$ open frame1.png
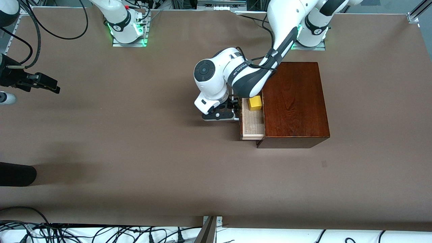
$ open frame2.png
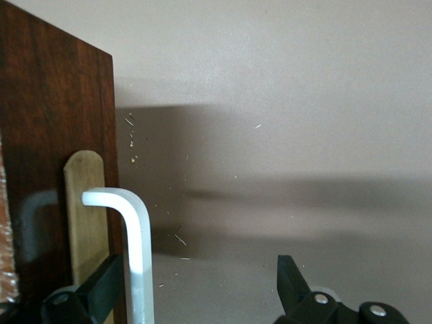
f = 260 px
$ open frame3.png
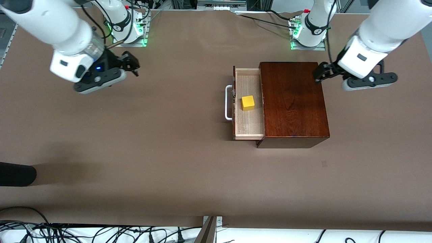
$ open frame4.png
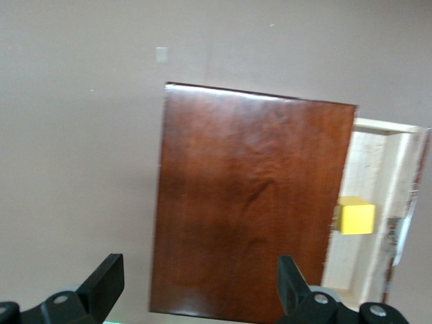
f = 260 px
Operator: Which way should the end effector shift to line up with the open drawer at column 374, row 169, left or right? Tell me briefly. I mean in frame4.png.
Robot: From what I can see, right.
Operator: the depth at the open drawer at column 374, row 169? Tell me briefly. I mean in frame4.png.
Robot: Looks like 45.0cm.
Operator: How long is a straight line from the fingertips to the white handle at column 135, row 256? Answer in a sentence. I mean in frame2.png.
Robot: It's 4.7cm.
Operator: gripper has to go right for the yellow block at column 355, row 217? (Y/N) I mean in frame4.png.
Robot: Y
